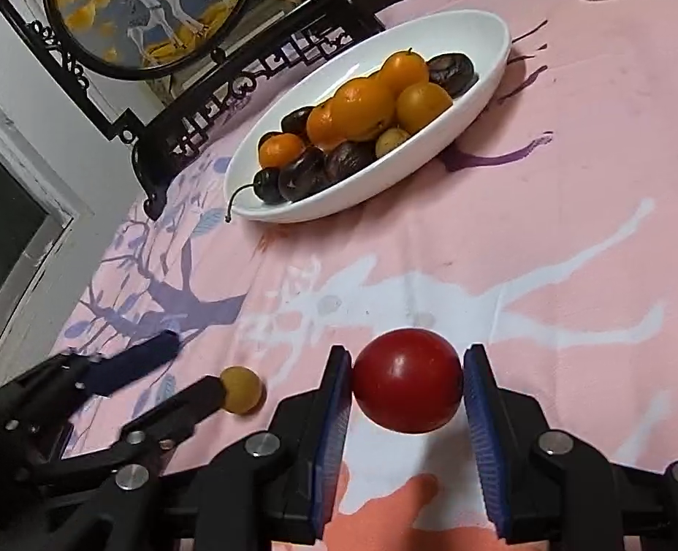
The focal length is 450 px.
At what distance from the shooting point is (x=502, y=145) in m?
0.24

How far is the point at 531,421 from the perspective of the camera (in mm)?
83

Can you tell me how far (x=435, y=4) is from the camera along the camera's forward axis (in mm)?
481

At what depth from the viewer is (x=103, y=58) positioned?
49.1cm

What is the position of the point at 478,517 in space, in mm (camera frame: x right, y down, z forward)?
(43, 82, 130)

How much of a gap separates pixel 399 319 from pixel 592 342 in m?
0.09

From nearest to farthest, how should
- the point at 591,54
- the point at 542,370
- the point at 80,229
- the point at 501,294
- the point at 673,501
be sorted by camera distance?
the point at 673,501, the point at 542,370, the point at 501,294, the point at 591,54, the point at 80,229

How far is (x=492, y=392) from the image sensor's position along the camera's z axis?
0.310 feet

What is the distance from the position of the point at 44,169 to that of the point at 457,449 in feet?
5.01

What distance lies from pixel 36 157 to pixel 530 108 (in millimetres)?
1489

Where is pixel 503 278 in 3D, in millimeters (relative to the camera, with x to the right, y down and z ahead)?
(71, 2, 185)

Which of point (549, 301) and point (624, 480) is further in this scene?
point (549, 301)

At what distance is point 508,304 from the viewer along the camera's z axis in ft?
0.58

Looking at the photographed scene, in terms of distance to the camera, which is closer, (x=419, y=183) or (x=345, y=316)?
(x=345, y=316)

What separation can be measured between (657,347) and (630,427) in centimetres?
3.0

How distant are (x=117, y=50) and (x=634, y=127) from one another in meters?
0.58

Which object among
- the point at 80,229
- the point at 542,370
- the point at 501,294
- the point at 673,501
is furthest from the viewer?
the point at 80,229

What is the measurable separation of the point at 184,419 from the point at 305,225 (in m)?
0.17

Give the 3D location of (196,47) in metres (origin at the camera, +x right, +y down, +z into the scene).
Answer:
(-0.193, -0.284, 0.506)

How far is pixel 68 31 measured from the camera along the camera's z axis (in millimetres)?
456

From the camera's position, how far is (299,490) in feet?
0.24

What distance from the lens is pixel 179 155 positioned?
60.8cm

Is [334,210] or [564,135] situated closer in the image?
[564,135]
